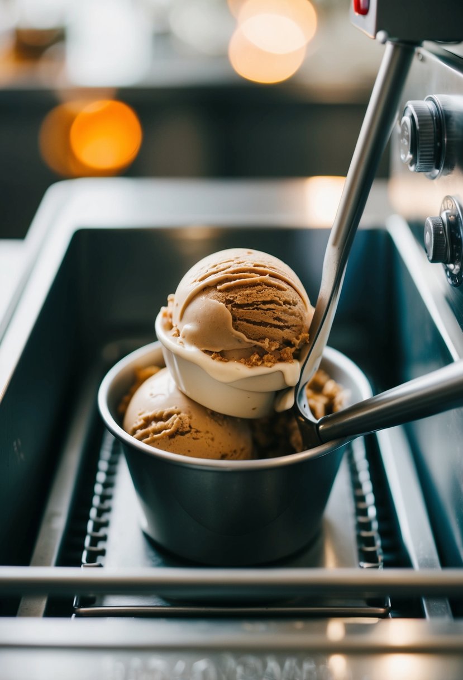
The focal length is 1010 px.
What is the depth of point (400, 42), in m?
0.373
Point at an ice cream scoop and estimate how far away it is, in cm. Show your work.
Pixel: (235, 331)
Edges: (220, 411), (252, 251)
Apparent size = sqrt((252 - 220)^2 + (411 - 251)^2) = 163 px
Real size: about 6.8 cm
Depth = focal length * real size / apparent size = 1010 * 6.8 / 163 = 42.1 cm
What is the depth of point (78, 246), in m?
0.561
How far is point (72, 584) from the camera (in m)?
0.323
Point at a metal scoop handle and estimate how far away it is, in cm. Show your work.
Pixel: (357, 195)
Edges: (297, 391), (397, 43)
Apparent size = sqrt((397 - 297)^2 + (391 - 43)^2) = 362 px
Real size: about 13.9 cm
Depth = focal length * real size / apparent size = 1010 * 13.9 / 362 = 38.8 cm
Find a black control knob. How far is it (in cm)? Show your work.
Pixel: (421, 137)
Edges: (420, 101), (423, 171)
Apparent size = sqrt((423 - 420)^2 + (171 - 101)^2) = 70 px
Real size: about 2.8 cm
Depth = focal length * real size / apparent size = 1010 * 2.8 / 70 = 40.4 cm
